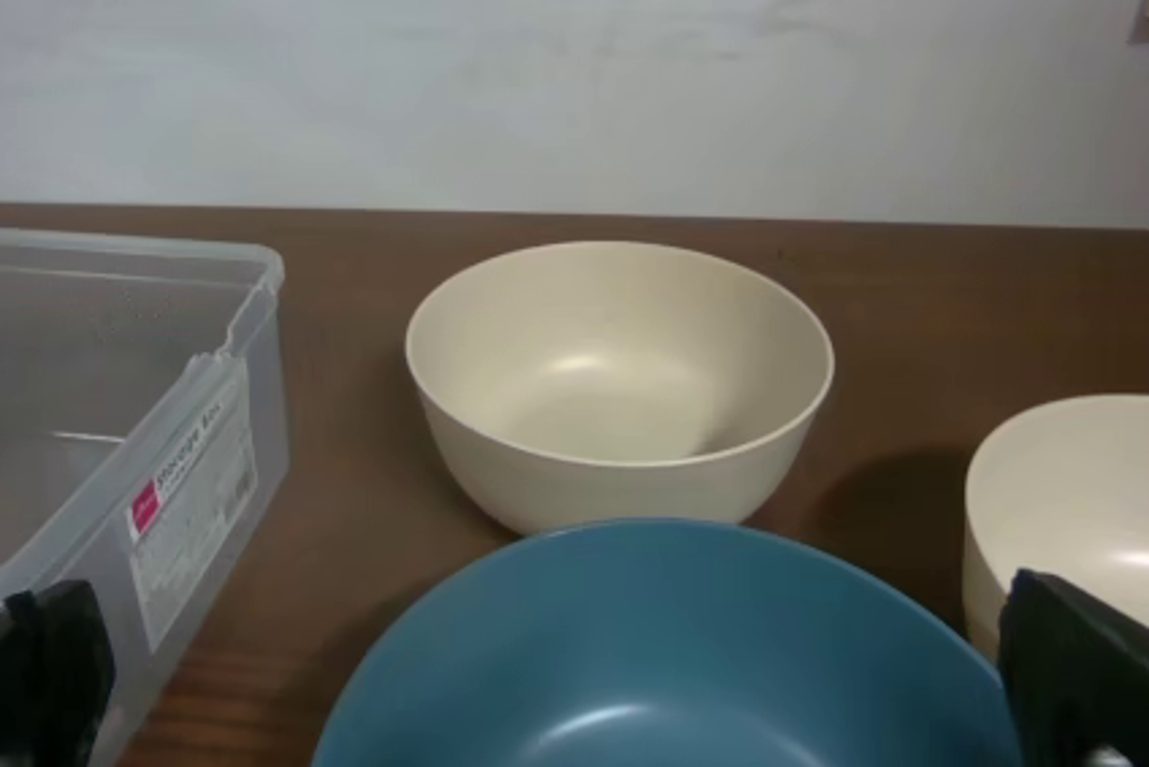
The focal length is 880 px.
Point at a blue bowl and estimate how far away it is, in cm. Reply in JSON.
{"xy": [651, 657], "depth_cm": 26.4}
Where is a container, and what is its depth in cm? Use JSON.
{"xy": [6, 386], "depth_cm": 38.9}
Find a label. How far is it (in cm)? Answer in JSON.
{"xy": [193, 500], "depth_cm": 28.4}
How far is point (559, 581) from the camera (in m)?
0.255
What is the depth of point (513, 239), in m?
0.596
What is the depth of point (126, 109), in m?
0.620
